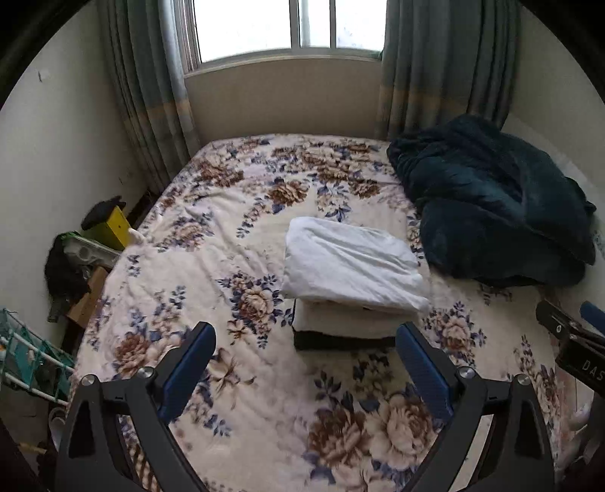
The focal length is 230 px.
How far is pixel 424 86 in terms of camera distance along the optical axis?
1.00 meters

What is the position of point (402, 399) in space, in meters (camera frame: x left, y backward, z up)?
(-0.223, -0.412, -0.329)

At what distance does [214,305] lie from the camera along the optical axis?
0.59m

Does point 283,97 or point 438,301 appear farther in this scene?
point 283,97

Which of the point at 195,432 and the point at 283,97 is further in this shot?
the point at 283,97

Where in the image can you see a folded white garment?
(352, 261)

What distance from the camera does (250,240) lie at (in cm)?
73.8

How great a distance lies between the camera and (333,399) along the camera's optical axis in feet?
1.40

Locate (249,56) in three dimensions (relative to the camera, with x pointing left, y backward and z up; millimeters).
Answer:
(364, -1109, 1317)

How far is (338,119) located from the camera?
1.35m

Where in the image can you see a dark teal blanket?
(492, 203)

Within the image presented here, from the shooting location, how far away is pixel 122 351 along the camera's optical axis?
468 millimetres

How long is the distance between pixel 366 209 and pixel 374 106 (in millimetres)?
908

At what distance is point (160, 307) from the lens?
1.893 ft

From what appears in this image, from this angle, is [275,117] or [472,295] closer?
[472,295]

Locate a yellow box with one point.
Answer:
(114, 223)

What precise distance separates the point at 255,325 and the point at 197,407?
259 millimetres

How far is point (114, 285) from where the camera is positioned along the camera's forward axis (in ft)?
2.03

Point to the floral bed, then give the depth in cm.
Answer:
[212,272], 65.8 cm

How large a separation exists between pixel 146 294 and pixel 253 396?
1.504 ft

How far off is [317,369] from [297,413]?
0.11 meters
